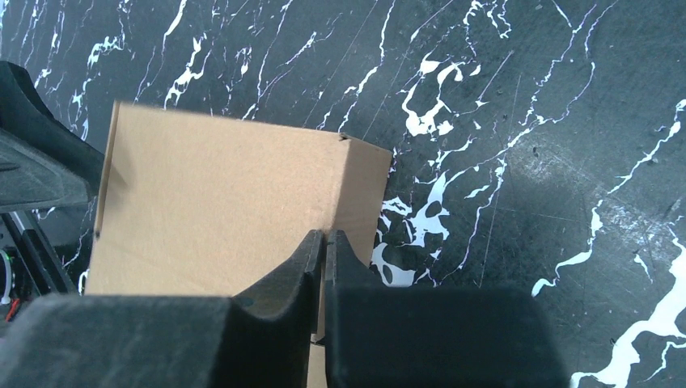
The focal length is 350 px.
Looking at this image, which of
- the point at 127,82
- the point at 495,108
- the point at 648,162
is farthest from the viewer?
the point at 127,82

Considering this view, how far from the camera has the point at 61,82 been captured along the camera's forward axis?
1.227ft

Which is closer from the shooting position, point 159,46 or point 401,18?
point 401,18

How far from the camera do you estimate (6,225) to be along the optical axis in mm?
417

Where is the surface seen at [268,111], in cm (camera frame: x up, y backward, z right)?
(5.7, -23.3, -5.0)

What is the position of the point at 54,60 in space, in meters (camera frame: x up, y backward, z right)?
(0.151, -0.382, -0.318)

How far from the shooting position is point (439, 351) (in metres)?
0.030

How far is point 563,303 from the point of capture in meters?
0.151

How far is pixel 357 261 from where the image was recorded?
10.5 centimetres

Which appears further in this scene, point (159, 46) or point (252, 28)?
point (159, 46)

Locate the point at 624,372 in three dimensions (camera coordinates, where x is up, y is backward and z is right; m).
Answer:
(-0.071, -0.141, 0.114)

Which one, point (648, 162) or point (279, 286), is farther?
point (648, 162)

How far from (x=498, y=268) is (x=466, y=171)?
0.048 meters

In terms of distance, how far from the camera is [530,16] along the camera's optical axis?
6.26 inches

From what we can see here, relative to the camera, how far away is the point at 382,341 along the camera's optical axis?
0.031 m

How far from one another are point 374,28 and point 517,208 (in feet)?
0.404

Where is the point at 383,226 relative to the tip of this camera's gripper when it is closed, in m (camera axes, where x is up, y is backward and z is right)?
(0.002, -0.043, 0.029)

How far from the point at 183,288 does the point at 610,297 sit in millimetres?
204

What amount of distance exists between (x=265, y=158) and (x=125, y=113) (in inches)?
4.76

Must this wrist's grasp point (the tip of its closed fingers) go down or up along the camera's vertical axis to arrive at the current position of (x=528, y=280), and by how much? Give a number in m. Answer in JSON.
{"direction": "down", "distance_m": 0.020}

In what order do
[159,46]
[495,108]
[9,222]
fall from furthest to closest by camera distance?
[9,222], [159,46], [495,108]

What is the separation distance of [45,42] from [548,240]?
526 mm

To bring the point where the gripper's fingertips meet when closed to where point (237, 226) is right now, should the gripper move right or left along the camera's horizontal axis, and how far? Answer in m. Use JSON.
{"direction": "left", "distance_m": 0.045}

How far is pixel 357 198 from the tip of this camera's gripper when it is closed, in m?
0.027

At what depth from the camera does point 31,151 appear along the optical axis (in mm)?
186

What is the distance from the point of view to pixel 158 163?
0.204m

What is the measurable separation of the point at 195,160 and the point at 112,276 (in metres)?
0.103
